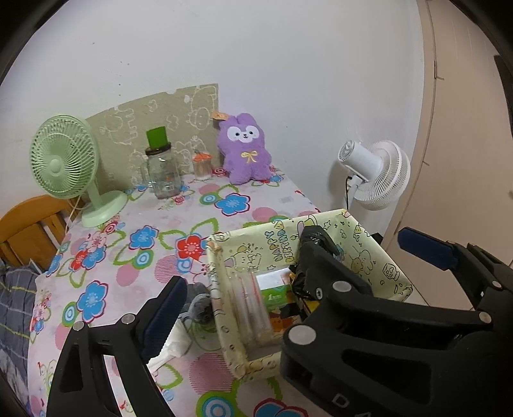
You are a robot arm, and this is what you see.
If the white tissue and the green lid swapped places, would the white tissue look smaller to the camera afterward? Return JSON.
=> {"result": "yes"}
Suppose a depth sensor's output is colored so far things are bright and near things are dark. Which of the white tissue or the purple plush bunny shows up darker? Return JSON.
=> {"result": "the white tissue"}
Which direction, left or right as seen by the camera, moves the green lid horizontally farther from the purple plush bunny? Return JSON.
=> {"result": "left"}
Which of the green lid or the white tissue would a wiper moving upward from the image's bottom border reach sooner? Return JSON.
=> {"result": "the white tissue"}
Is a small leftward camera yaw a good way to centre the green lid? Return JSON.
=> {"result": "yes"}
